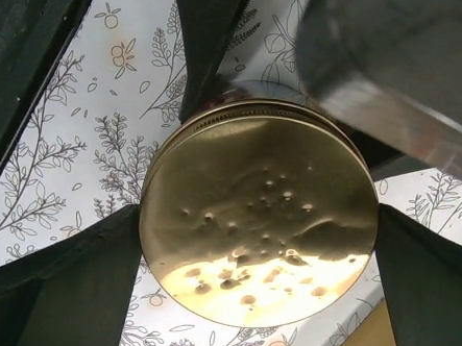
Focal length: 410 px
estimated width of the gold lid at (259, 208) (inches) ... 3.1
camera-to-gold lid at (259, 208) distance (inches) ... 5.3
